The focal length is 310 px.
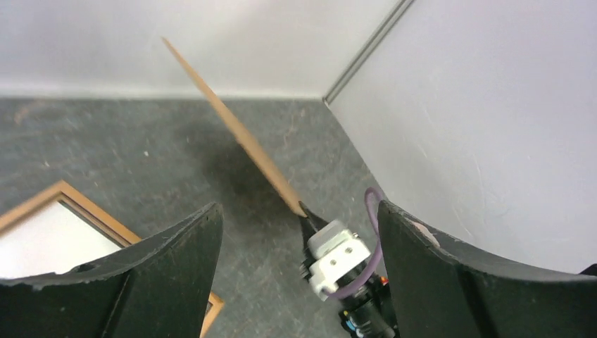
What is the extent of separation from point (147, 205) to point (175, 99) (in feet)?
0.962

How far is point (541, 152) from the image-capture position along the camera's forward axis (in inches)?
26.97

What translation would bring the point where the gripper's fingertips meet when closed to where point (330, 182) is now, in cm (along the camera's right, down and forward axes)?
(7.8, 1.5, 70.8)

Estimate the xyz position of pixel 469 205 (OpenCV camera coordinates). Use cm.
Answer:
(44.8, 9.7, 81.8)

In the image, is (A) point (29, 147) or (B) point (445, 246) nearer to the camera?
(B) point (445, 246)

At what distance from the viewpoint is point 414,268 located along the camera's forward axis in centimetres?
9.9

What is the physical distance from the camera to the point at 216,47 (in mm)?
704

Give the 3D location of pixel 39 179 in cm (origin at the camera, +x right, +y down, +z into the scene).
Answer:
(-43.1, 1.5, 49.0)

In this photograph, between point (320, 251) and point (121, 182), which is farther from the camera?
point (121, 182)

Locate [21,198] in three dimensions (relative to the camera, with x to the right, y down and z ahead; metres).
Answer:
(-0.434, 0.044, 0.463)

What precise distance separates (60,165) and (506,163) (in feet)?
3.088

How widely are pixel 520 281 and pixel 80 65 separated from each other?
2.451 feet

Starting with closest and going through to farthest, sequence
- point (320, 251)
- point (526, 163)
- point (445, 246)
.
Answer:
point (445, 246)
point (320, 251)
point (526, 163)

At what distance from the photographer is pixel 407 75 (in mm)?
892

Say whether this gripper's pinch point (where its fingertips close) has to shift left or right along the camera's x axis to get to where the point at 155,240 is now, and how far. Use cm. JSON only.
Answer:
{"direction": "left", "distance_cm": 4.5}

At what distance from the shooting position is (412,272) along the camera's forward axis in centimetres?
10.0

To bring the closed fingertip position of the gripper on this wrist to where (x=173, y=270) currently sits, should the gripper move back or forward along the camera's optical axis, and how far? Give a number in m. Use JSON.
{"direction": "back", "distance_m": 0.059}

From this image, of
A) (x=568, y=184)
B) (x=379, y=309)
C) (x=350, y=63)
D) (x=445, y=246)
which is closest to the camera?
(x=445, y=246)

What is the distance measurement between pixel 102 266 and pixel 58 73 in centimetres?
68.8

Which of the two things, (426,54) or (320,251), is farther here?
(426,54)

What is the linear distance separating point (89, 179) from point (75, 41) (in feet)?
0.831

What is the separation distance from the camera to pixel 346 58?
979mm

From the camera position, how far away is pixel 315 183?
2.697 ft

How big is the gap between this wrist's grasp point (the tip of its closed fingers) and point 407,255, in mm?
59

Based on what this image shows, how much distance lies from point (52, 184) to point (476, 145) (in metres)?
0.914

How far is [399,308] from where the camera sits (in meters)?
0.115

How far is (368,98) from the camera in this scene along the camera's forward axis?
3.291ft
